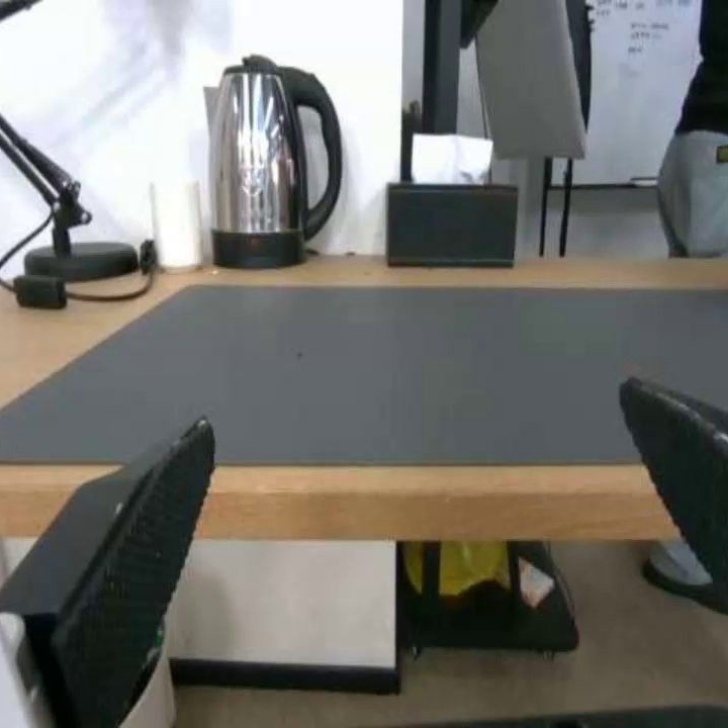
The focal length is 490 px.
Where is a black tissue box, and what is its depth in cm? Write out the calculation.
Location: (442, 225)
Edge pixels: (387, 224), (516, 227)
Span in pixels = sqrt((516 - 387)**2 + (227 - 224)**2) = 129 px
True span ~ 19.7 cm
Distance = focal length * true span / span in pixels = 490 * 19.7 / 129 = 74.8 cm
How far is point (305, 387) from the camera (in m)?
0.337
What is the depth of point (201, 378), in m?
0.351
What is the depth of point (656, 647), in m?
1.281
